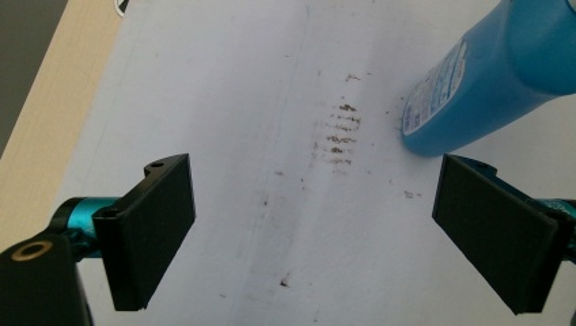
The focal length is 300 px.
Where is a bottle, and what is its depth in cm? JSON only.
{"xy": [491, 75], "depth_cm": 15.8}
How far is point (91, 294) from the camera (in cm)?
27.8
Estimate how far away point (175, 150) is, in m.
0.298
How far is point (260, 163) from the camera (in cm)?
29.2
